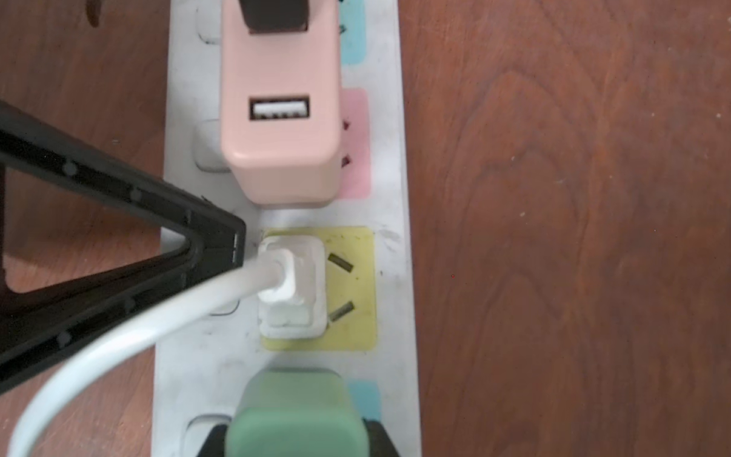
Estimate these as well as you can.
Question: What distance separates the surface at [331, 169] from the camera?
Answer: Roughly 90mm

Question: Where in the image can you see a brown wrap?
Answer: Not in this picture

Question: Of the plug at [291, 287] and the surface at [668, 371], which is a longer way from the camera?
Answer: The surface at [668, 371]

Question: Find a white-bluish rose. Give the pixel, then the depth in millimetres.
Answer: Not in view

